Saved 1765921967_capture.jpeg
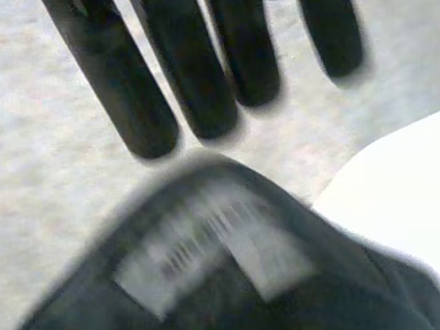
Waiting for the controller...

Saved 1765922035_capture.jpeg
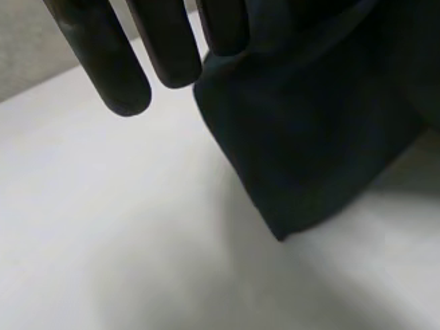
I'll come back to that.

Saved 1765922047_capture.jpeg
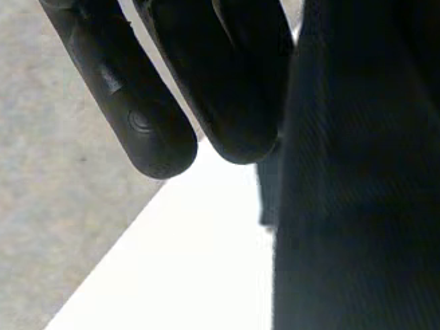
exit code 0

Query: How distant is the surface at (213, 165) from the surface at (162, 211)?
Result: Approximately 8.6 centimetres.
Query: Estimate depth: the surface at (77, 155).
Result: Approximately 67.6 centimetres.
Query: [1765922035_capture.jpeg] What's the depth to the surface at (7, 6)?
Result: Approximately 61.7 centimetres.
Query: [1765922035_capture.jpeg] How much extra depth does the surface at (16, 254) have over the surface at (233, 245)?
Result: Approximately 7.0 centimetres.
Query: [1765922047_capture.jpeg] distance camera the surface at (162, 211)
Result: Approximately 66.8 centimetres.
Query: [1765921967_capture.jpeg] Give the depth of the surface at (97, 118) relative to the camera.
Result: Approximately 70.6 centimetres.
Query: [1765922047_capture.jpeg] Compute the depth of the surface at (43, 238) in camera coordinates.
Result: Approximately 68.4 centimetres.
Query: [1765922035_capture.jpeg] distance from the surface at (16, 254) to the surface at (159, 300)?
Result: Approximately 13.8 centimetres.
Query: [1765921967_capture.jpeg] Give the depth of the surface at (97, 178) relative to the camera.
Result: Approximately 68.3 centimetres.
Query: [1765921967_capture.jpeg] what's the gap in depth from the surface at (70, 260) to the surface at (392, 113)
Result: Approximately 31.3 centimetres.
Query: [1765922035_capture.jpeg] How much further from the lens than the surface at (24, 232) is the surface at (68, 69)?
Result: Approximately 23.5 centimetres.
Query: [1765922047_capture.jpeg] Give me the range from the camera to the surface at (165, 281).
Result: Approximately 56.3 centimetres.
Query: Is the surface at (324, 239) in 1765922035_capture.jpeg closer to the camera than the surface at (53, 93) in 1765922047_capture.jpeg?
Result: Yes.
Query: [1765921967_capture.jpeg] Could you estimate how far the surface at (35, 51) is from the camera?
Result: Approximately 69.5 centimetres.
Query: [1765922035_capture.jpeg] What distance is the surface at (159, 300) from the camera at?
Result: Approximately 32.7 centimetres.
